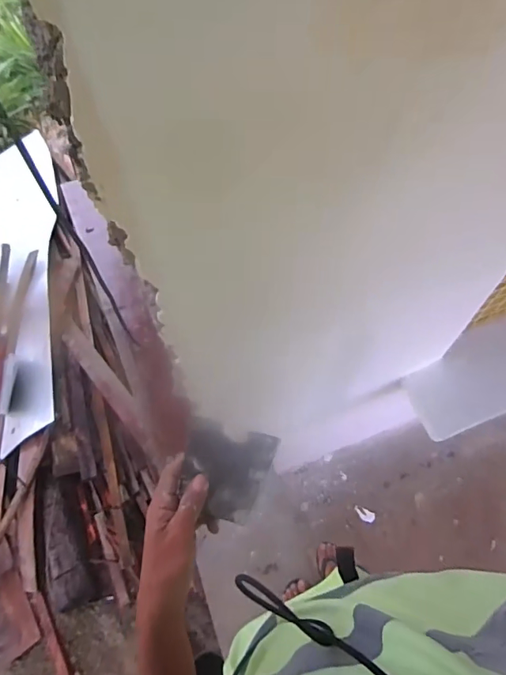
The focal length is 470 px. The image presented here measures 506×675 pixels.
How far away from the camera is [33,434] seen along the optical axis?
233.6cm

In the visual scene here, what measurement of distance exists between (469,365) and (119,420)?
1.732 meters

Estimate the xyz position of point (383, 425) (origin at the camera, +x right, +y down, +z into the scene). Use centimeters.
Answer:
(55.2, 37.4, 201.5)

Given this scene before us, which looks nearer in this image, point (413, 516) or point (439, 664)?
point (439, 664)

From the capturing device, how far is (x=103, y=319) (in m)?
2.725

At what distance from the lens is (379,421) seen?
6.603 feet

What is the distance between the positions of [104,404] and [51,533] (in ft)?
2.116

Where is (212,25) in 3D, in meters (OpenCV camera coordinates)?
(-0.030, -0.232, 0.354)

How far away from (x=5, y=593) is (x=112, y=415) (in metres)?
0.927

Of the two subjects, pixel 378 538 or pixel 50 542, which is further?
pixel 50 542

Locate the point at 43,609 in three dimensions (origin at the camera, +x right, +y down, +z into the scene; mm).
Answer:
(-959, 1245, 2177)

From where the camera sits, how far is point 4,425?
8.067 feet

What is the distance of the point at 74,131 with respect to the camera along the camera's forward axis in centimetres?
36.6

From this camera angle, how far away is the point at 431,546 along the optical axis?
6.149ft

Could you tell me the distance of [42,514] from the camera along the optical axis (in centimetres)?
225.2

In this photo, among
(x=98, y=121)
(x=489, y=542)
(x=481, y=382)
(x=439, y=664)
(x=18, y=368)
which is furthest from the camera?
(x=18, y=368)

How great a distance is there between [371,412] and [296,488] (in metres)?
0.447

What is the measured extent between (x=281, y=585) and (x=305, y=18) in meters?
1.411

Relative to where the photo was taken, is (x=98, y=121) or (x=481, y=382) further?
(x=481, y=382)

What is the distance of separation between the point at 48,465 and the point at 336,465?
54.04 inches

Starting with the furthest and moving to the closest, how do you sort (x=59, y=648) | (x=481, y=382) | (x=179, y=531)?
(x=59, y=648) > (x=481, y=382) > (x=179, y=531)

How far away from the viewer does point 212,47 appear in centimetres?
36.6

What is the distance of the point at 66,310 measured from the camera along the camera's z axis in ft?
8.946
